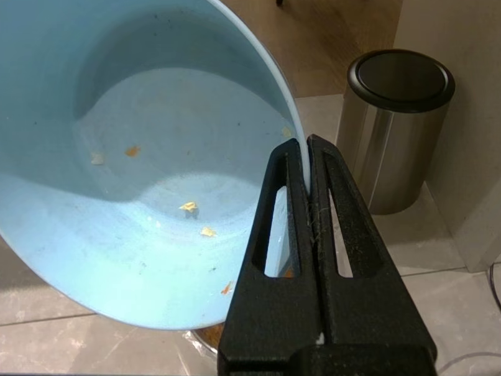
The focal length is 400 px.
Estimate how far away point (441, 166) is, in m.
0.894
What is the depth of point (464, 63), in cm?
76.7
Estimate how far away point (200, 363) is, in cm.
72.6
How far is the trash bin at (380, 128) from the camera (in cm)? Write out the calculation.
True span ≈ 19.4 cm
Edge pixels: (341, 115), (434, 146)
Span in the image = √((434 - 341)² + (146 - 115)²) = 98 px
Distance = focal length × true span / span in the image = 400 × 19.4 / 98 = 79.2 cm
